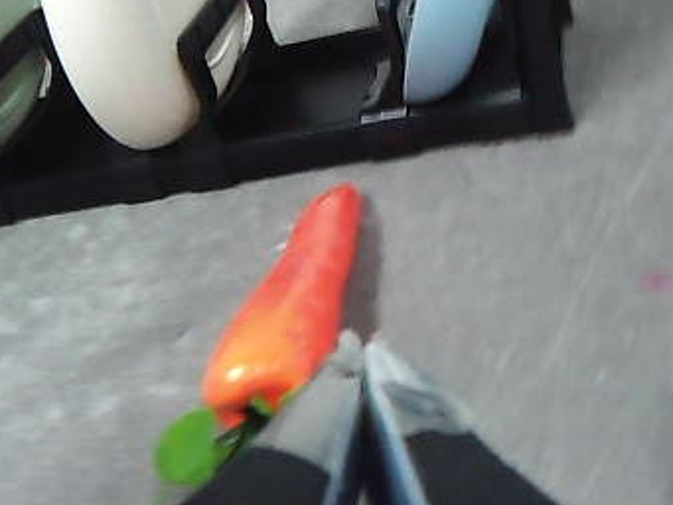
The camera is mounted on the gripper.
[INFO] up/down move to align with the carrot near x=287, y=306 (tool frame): down 73 millimeters
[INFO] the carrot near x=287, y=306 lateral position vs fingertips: left 26 millimeters
